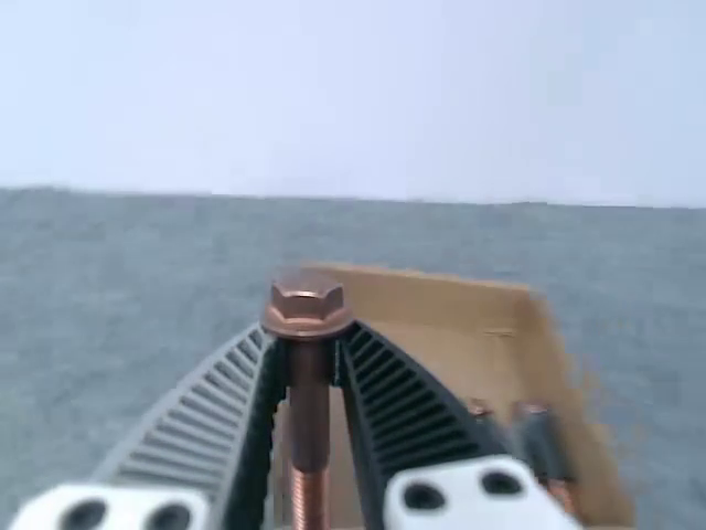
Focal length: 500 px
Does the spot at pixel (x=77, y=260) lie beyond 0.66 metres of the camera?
no
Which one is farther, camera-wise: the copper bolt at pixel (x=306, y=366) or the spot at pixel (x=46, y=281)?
spot at pixel (x=46, y=281)
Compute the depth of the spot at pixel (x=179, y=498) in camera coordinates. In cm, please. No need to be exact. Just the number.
7
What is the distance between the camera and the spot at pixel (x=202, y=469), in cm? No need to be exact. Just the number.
8
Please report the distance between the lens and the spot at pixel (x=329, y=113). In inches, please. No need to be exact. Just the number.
15
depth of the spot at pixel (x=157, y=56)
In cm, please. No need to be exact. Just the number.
33
